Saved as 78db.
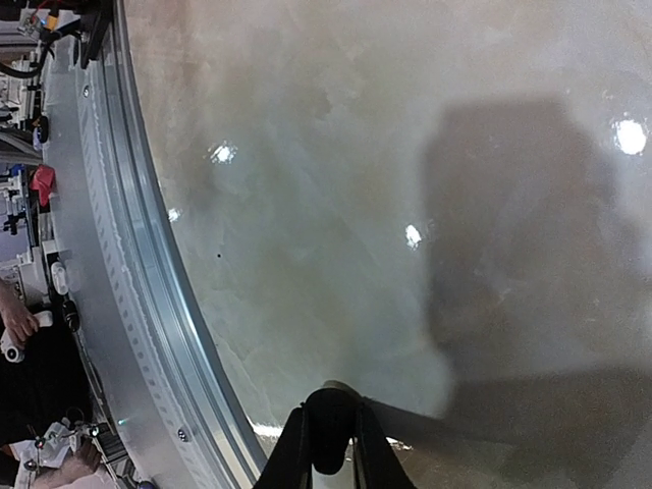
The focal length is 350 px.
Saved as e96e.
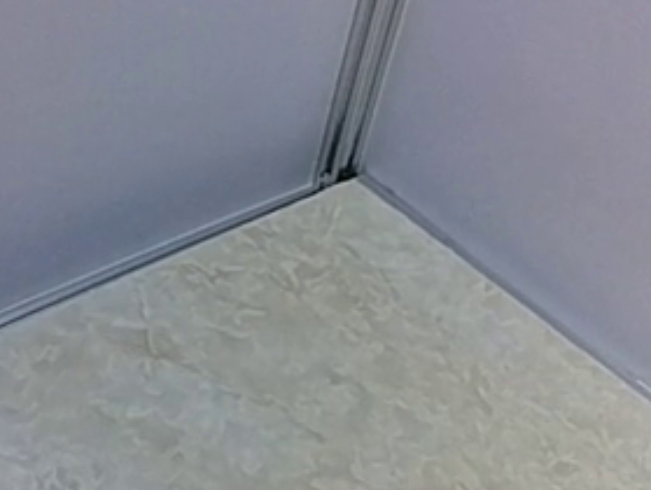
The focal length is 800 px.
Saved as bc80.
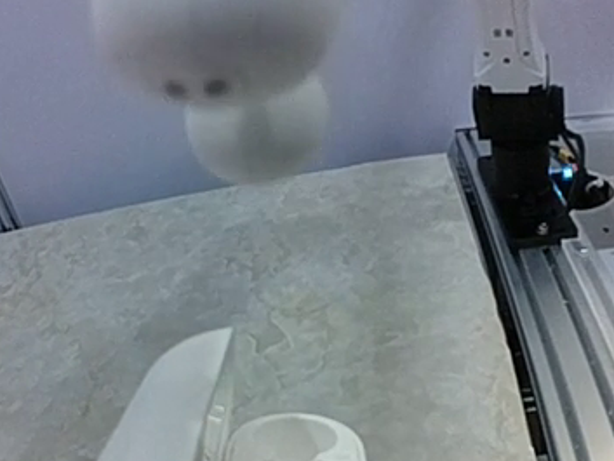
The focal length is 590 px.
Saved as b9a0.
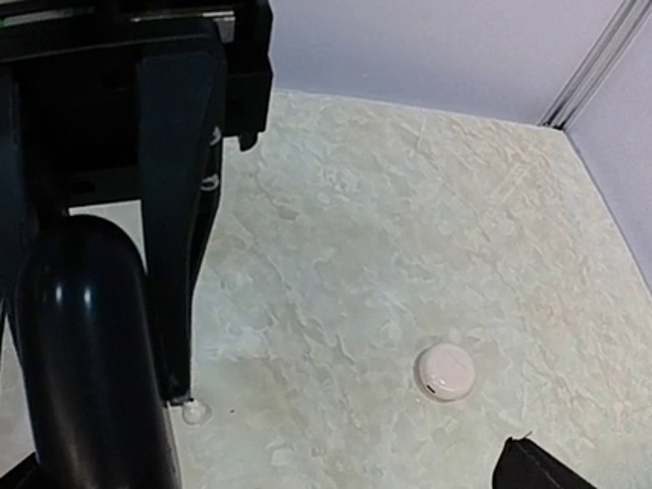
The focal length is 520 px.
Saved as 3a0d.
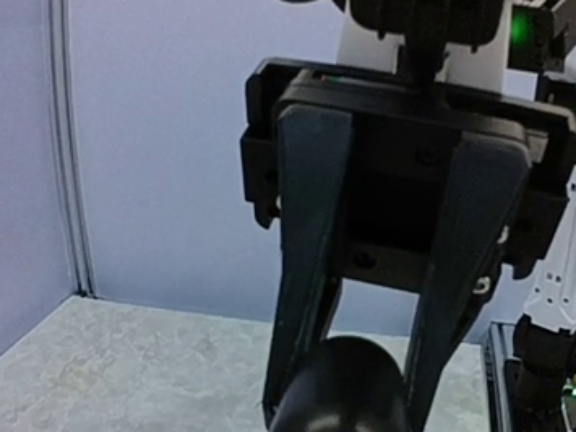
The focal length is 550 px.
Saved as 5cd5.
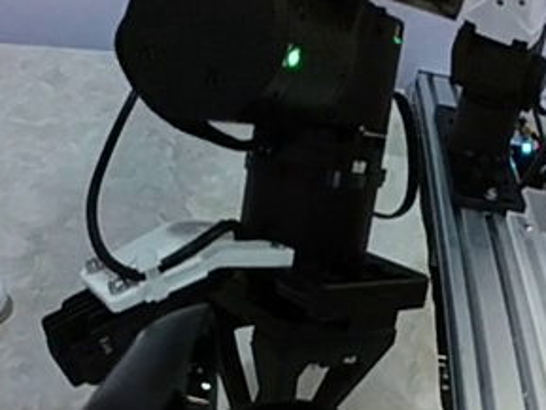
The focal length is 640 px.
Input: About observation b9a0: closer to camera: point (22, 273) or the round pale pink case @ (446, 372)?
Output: Point (22, 273)
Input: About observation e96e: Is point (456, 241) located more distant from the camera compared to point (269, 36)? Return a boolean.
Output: True
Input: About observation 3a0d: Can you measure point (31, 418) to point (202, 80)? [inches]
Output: 21.3 inches
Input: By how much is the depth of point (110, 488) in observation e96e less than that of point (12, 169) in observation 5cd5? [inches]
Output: 2.8 inches
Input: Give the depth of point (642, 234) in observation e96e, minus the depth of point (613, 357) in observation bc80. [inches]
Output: 8.6 inches
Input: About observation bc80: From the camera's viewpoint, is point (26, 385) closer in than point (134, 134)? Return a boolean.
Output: True
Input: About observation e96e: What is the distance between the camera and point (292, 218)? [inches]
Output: 27.9 inches
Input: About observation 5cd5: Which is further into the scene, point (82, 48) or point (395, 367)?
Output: Point (82, 48)
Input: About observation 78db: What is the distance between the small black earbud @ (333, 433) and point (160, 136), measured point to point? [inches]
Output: 5.7 inches
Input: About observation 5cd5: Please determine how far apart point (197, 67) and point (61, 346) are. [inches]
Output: 4.1 inches
